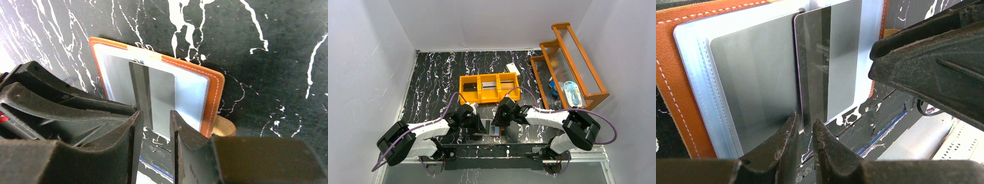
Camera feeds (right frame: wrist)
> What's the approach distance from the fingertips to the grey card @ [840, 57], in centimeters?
3.6 centimeters
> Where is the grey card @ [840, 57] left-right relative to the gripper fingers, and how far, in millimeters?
Right 25 millimeters
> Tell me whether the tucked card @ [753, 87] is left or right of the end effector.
Left
